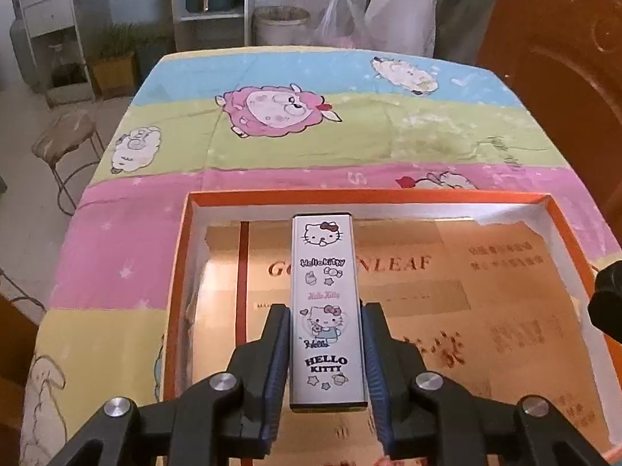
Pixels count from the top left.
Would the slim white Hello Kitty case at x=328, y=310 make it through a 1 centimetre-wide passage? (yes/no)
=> no
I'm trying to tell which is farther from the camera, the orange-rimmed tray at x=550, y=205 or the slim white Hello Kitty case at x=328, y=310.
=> That's the orange-rimmed tray.
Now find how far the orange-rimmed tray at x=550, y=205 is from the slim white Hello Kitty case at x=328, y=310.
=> The distance is about 0.254 metres.
